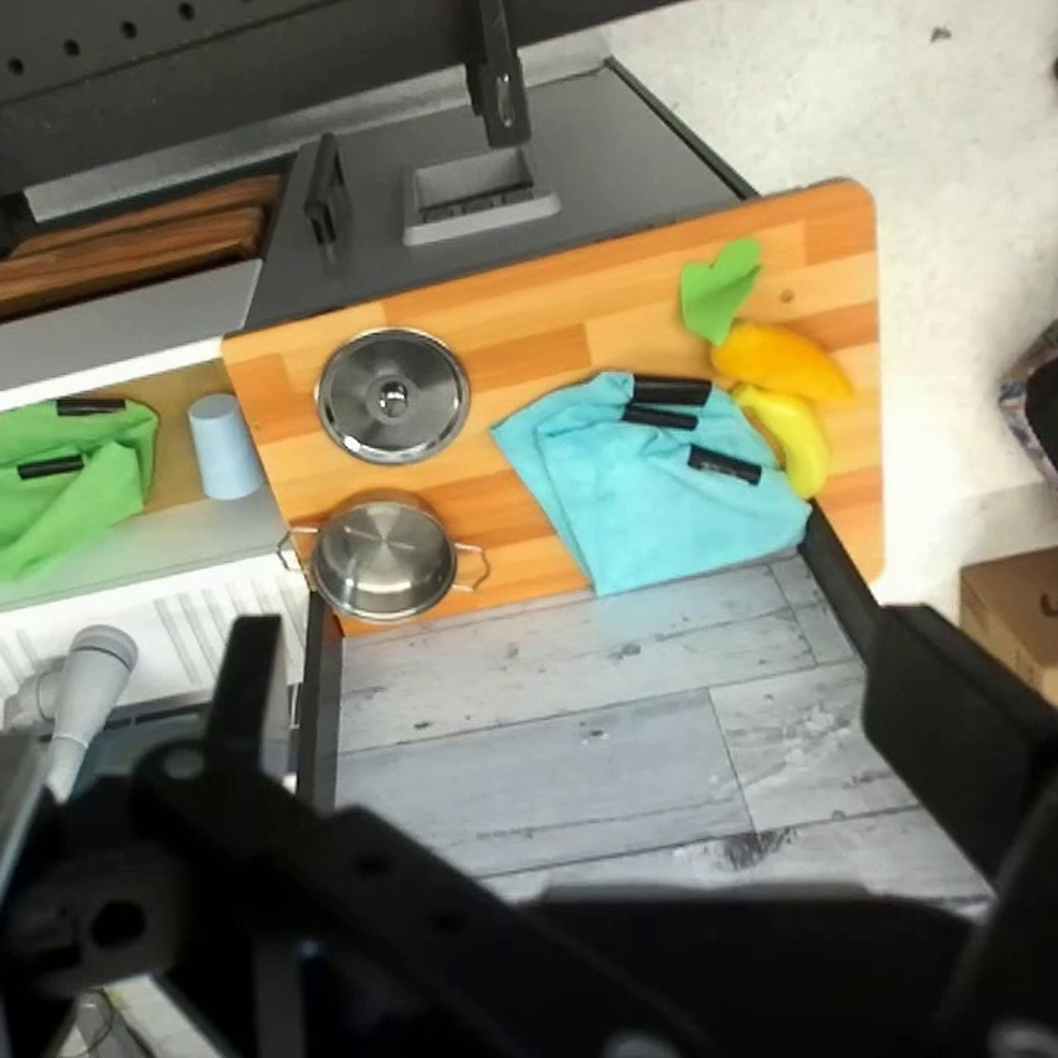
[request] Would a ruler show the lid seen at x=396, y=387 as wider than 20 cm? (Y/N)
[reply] N
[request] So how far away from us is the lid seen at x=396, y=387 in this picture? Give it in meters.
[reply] About 0.694 m from the camera.
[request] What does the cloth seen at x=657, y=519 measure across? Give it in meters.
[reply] 0.142 m, roughly.
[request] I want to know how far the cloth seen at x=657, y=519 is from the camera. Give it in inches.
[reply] Depth: 28.0 in.
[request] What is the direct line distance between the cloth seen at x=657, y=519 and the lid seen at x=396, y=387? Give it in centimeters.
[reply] Around 19.3 cm.
